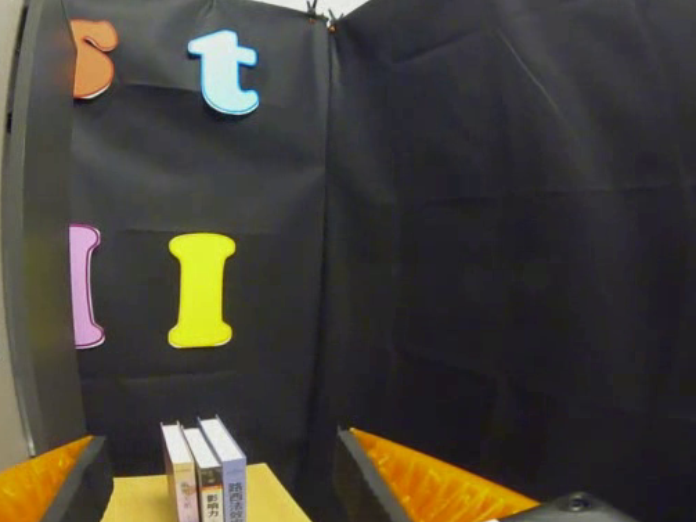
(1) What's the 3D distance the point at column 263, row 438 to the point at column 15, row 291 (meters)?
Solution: 0.921 metres
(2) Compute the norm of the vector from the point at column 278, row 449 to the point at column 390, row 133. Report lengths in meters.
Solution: 0.943 metres
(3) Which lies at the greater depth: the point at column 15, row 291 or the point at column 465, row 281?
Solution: the point at column 465, row 281
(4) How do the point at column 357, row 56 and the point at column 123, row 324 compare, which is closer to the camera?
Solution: the point at column 123, row 324
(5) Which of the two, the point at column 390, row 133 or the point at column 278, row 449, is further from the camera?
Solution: the point at column 278, row 449
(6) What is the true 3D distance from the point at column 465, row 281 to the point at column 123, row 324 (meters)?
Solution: 0.711 metres
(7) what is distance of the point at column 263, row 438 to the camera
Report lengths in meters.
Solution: 1.077 metres
